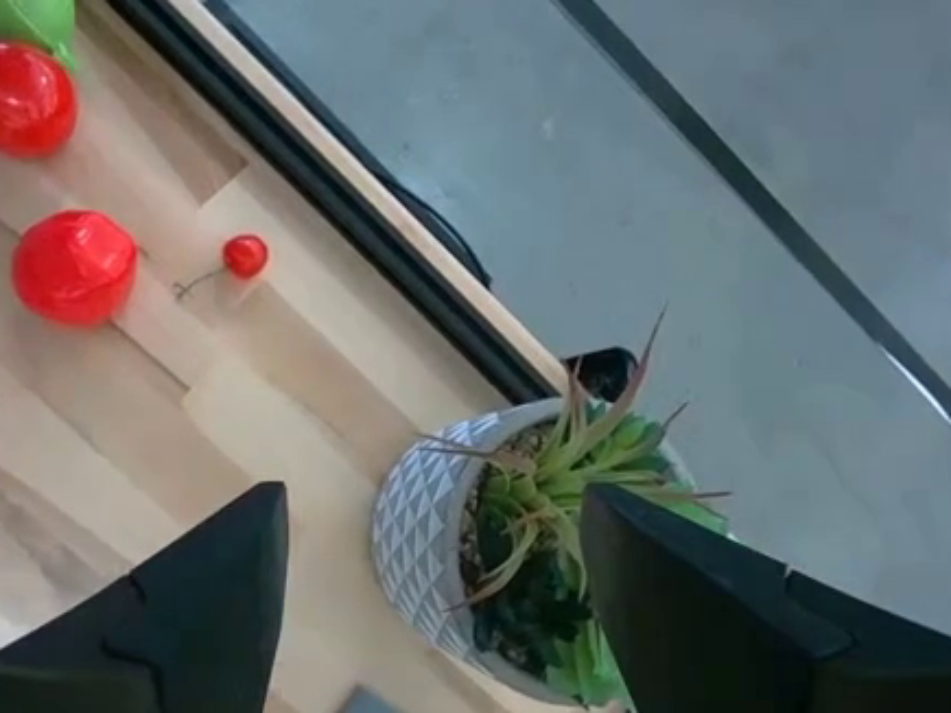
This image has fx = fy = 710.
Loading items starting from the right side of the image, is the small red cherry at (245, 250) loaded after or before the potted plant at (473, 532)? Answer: After
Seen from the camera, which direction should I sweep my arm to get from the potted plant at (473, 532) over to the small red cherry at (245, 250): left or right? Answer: Left
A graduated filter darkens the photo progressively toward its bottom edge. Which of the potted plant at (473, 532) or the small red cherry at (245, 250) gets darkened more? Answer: The potted plant
